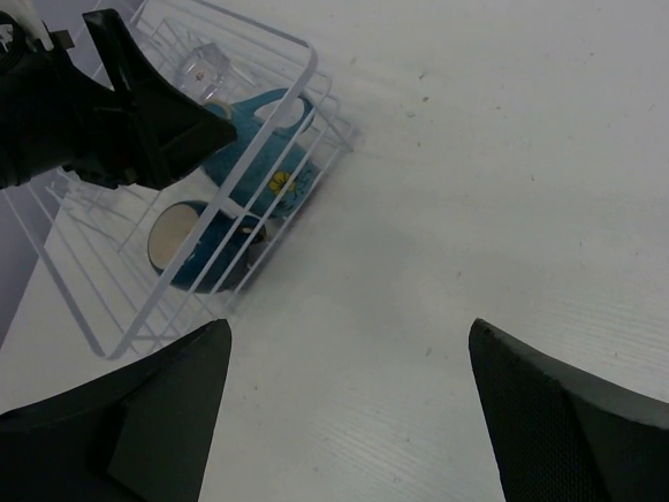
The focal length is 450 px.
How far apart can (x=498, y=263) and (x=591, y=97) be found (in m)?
0.15

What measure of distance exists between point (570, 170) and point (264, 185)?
241 mm

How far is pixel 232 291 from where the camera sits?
0.47 meters

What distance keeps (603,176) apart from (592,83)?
80 mm

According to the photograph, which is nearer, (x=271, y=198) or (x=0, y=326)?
(x=271, y=198)

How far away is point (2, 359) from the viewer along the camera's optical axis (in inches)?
26.11

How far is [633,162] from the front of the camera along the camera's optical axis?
1.016ft

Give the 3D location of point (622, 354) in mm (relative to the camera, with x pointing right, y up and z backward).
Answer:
(184, -66, -278)

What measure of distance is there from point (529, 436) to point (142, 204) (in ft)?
1.95

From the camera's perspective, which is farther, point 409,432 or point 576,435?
point 409,432

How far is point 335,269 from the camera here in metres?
0.41

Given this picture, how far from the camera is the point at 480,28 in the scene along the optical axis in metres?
0.41

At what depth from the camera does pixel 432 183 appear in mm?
388

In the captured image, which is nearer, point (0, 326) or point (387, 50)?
point (387, 50)

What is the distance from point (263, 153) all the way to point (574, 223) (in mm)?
246

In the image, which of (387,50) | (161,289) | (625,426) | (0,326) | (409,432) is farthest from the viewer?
(0,326)

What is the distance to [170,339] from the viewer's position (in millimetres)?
478

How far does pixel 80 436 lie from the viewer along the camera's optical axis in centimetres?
6.8

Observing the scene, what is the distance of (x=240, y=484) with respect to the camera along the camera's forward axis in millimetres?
393

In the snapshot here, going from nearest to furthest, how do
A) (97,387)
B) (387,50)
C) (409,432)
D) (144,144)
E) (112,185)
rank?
(97,387)
(144,144)
(112,185)
(409,432)
(387,50)

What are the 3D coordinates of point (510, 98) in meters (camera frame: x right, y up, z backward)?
(0.147, 0.127, -0.375)

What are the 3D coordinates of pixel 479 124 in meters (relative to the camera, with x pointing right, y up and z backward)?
(0.123, 0.107, -0.382)

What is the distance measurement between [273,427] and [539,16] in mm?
424
